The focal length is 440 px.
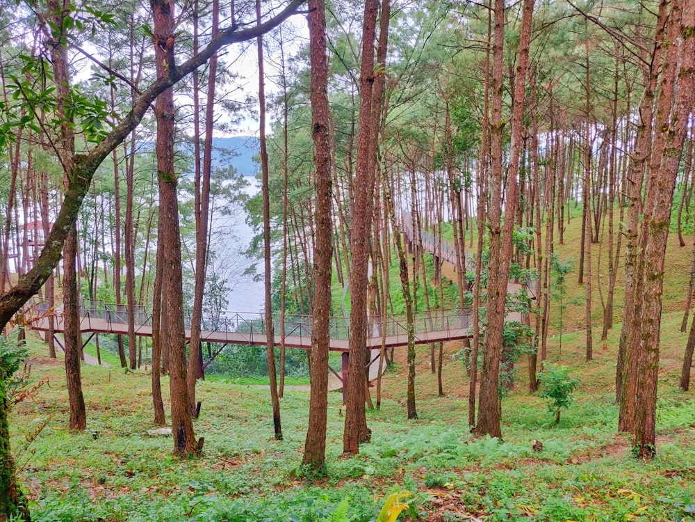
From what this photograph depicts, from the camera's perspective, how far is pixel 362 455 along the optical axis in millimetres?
5875

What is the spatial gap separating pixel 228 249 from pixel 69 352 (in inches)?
687

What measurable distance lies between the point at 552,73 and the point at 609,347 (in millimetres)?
8855

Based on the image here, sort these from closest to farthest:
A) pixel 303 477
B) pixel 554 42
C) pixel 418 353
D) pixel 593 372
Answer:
pixel 303 477 < pixel 554 42 < pixel 593 372 < pixel 418 353

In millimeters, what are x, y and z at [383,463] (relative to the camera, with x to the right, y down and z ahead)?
(435, 2460, 5312)

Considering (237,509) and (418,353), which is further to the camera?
(418,353)

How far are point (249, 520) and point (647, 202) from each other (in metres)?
5.32

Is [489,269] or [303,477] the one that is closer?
[303,477]

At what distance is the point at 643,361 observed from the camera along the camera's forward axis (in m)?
4.89

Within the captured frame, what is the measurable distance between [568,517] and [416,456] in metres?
2.59

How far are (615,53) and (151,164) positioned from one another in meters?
17.5

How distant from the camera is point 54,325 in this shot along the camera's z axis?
620 inches

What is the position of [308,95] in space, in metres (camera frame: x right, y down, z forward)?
(-1.07, -4.58, 12.09)

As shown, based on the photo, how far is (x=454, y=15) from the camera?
404 inches

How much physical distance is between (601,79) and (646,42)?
3.73 m

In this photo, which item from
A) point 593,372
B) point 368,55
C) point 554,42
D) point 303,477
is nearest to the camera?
point 303,477

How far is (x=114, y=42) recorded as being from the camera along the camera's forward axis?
10711 mm

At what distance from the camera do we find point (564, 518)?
3.30 meters

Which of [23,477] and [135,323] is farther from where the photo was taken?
[135,323]

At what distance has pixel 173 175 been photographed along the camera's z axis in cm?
584

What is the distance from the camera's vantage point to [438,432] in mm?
7504

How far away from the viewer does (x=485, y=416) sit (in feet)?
24.1

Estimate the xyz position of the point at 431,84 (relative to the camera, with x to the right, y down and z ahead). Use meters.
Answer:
(2.37, -4.99, 12.40)
